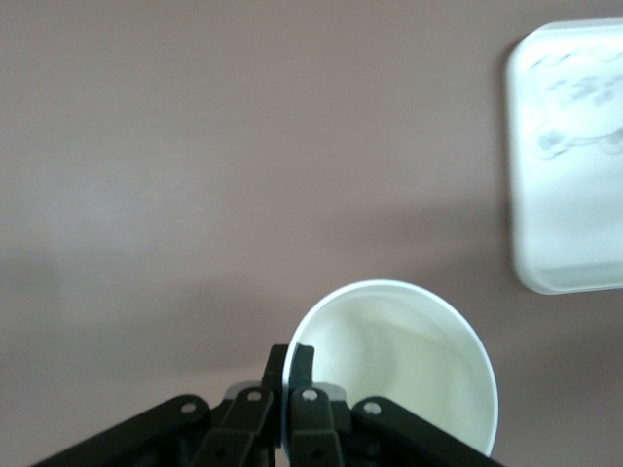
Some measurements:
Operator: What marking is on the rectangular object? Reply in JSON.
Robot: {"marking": "faint blue-grey design"}
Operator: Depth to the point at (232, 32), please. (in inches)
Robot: 12.1
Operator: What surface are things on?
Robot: A smooth greyish-brown surface
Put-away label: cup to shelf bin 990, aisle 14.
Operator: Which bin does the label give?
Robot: The label gives shelf bin 990.
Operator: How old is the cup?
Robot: I can't tell the cup's age from the photo.
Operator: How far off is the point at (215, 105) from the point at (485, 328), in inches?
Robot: 11.9
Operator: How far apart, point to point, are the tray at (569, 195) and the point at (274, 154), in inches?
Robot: 10.1
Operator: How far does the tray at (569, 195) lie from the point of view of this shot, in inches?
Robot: 12.8
